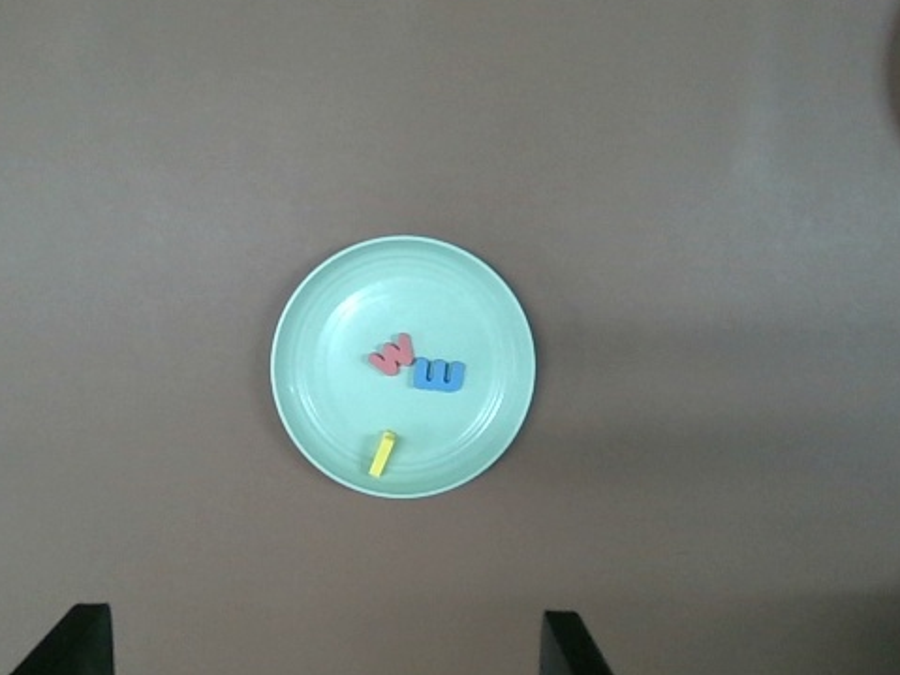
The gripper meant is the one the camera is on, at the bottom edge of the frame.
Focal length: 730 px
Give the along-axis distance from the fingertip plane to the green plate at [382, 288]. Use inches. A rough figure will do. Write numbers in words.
sixteen inches
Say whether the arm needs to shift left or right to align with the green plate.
right
